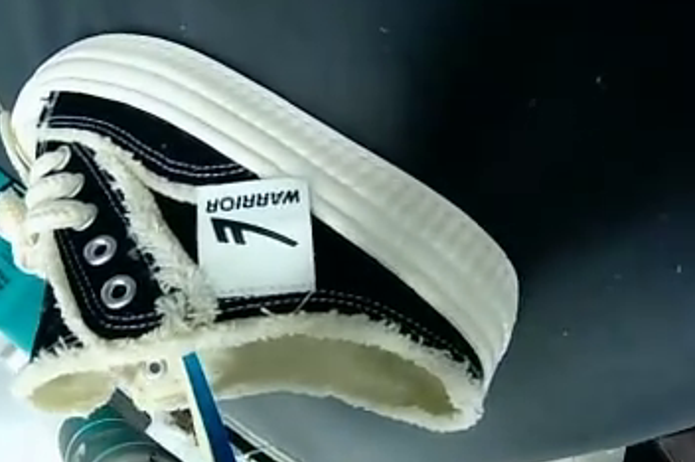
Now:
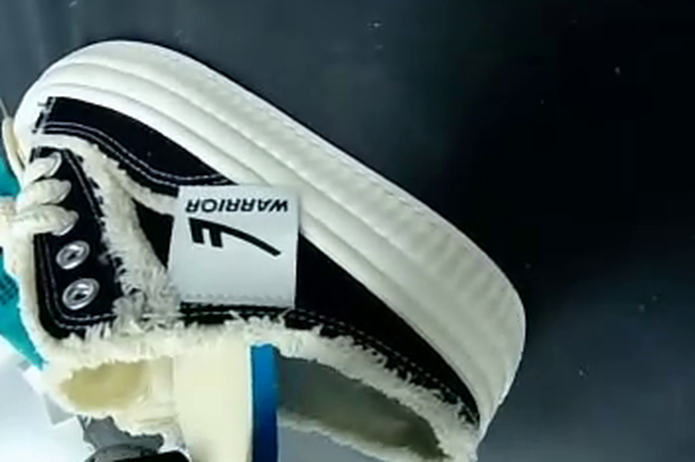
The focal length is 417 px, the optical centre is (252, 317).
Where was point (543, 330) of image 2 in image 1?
[535, 294]
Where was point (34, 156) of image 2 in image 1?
[41, 151]
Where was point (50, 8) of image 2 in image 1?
[42, 3]
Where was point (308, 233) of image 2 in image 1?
[323, 215]
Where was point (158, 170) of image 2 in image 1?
[175, 160]
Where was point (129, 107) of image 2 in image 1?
[137, 99]
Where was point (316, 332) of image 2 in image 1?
[336, 313]
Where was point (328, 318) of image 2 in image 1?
[346, 295]
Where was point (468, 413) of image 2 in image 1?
[474, 370]
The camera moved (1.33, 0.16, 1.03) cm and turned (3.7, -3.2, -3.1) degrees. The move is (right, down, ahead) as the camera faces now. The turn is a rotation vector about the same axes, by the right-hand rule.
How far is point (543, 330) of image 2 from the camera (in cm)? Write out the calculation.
Match in image 1: (535, 294)
Lens distortion: too large to triangulate
Estimated depth: about 11.0 cm
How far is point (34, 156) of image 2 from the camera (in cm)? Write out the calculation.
Match in image 1: (41, 151)
Lens distortion: too large to triangulate
Estimated depth: about 14.5 cm
